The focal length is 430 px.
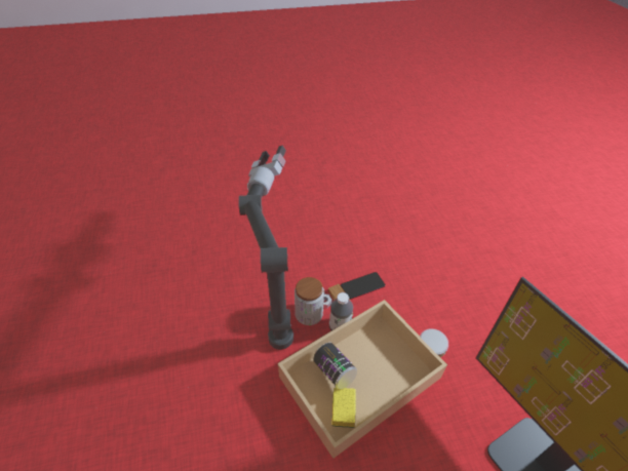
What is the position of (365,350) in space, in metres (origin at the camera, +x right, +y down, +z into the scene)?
(0.154, 0.342, 1.280)

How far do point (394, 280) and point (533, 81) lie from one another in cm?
182.0

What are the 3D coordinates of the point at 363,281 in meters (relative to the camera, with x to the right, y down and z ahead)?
(0.168, 0.157, 1.455)

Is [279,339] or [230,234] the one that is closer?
[279,339]

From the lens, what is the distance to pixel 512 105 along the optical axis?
7.666ft

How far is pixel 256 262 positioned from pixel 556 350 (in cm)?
96.3

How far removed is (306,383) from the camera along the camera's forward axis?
1.205 metres

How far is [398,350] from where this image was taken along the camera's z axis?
1.281 meters

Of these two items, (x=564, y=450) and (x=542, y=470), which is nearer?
(x=564, y=450)

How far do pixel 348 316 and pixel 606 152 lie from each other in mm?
1630

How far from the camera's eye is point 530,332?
913 millimetres

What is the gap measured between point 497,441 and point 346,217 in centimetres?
90.9

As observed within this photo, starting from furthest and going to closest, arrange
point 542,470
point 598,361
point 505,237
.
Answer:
point 505,237, point 542,470, point 598,361

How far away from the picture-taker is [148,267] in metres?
1.496

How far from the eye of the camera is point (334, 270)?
1499 millimetres

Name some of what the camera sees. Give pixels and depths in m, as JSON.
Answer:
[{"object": "can", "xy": [335, 365], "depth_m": 1.137}, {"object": "sponge", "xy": [344, 407], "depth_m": 1.121}, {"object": "bottle", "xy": [340, 311], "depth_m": 1.239}]

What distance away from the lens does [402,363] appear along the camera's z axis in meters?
1.251

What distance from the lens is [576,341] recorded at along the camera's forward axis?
0.816 metres
